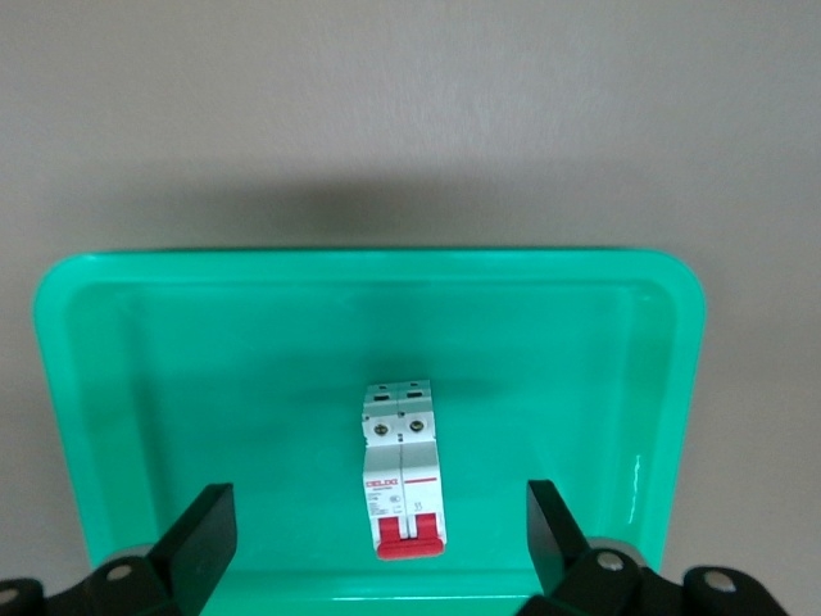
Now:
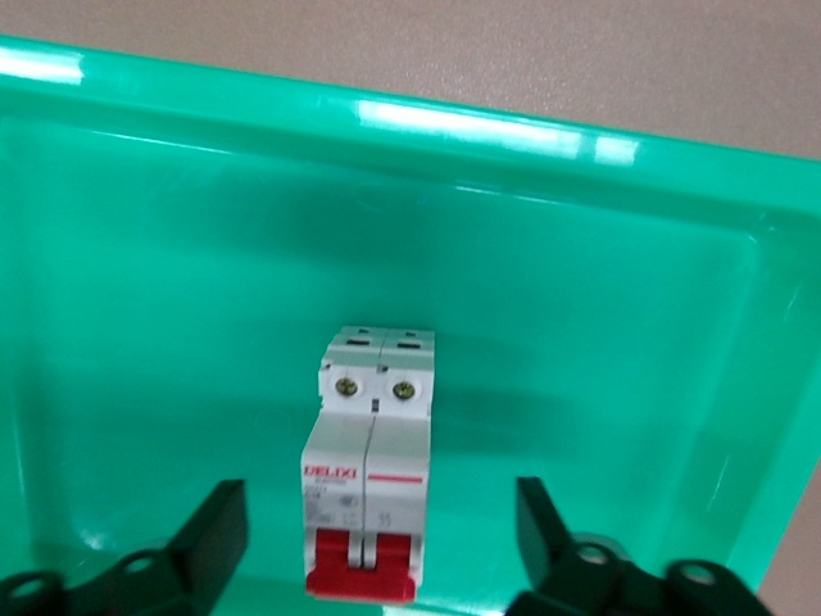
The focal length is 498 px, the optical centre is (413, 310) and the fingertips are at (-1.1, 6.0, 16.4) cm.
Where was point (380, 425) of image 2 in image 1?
[405, 449]
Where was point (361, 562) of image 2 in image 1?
[408, 534]
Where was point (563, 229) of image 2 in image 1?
[503, 302]
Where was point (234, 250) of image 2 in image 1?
[288, 349]
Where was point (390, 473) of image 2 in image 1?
[417, 477]
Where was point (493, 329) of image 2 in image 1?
[467, 371]
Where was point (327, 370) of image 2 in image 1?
[367, 420]
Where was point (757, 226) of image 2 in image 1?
[623, 283]
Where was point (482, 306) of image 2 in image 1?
[458, 358]
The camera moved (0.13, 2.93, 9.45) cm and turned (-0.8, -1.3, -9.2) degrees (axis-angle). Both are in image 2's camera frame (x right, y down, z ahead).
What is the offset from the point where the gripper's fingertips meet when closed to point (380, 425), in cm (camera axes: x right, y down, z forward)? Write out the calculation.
In image 1: (405, 449)
Lens distortion: small
With the camera's turn undone = (405, 449) rotated by (0.8, 1.3, 9.2) degrees = (395, 439)
Disparity in x = 395 - 380 = 15 px
Pixels from centre = 395 - 413 = -18 px
Depth = (focal length * move right - pixels from centre * move ahead) / disparity = (498 * 0.13 - (-18) * 9.45) / 15 = (64.74 - (-170.1)) / 15 = 234.84 / 15 = 15.7 cm
Right of the camera = (x - centre x) * depth / focal length = (380 - 413) * 15.7 / 498 = -1.0 cm
Down from the camera = (y - centre y) * depth / focal length = (425 - 310) * 15.7 / 498 = 3.6 cm
Offset = (right, down, depth) - fingertips = (-1.0, 3.6, 15.7) - (-1.1, 6.0, 16.4) = (0.1, -2.4, -0.7) cm
Between the fingers? no
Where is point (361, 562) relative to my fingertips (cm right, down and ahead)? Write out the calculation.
In image 1: (408, 534)
Lens distortion: small
With the camera's turn undone = (408, 534) rotated by (0.8, 1.3, 9.2) degrees = (384, 523)
Disparity in y = 523 - 562 = -39 px
Pixels from centre = 523 - 310 = 213 px
Depth = (focal length * move down - pixels from centre * move ahead) / disparity = (498 * 2.93 - 213 * 9.45) / (-39) = (1459.14 - 2012.85) / (-39) = -553.71 / (-39) = 14.2 cm
Right of the camera = (x - centre x) * depth / focal length = (361 - 413) * 14.2 / 498 = -1.5 cm
Down from the camera = (y - centre y) * depth / focal length = (562 - 310) * 14.2 / 498 = 7.2 cm
Offset = (right, down, depth) - fingertips = (-1.5, 7.2, 14.2) - (-1.1, 6.0, 16.4) = (-0.4, 1.2, -2.2) cm
Between the fingers? yes
